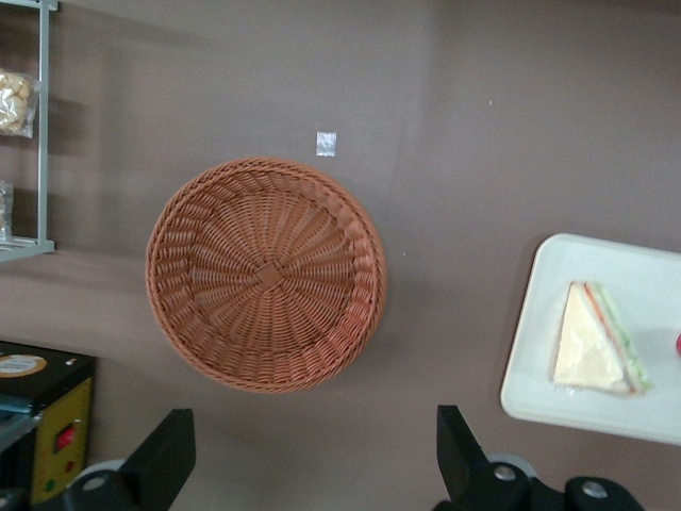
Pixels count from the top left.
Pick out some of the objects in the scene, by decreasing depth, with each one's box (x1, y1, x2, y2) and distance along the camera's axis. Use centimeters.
1. white tray: [501, 234, 681, 445]; 56.1 cm
2. brown wicker basket: [146, 159, 386, 393]; 54.4 cm
3. grey metal rack: [0, 0, 59, 262]; 50.8 cm
4. black yellow box: [0, 341, 96, 505]; 47.4 cm
5. clear snack bag: [0, 180, 14, 242]; 46.0 cm

